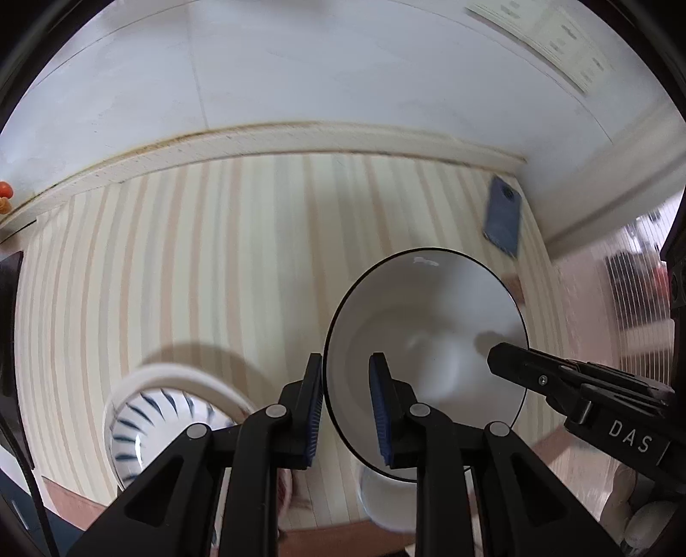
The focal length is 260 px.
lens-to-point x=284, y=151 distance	305mm
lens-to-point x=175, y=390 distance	215mm
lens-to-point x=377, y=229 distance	307mm
